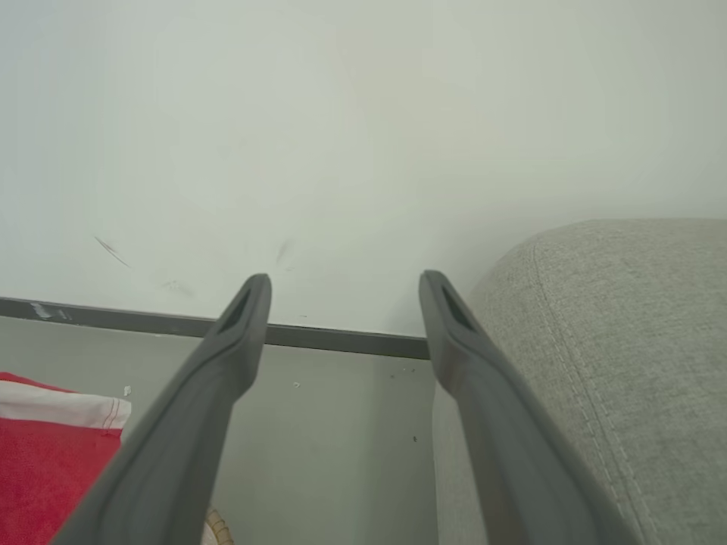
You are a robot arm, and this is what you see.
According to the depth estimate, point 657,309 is 17.4 centimetres from the camera.
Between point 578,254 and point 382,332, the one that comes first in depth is point 578,254.
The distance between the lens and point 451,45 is 29.8 centimetres.
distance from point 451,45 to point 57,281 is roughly 61.7 centimetres
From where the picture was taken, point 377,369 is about 53.9 centimetres away.
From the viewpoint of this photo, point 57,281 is 53.2 centimetres away.
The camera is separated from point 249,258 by 46.5 centimetres.
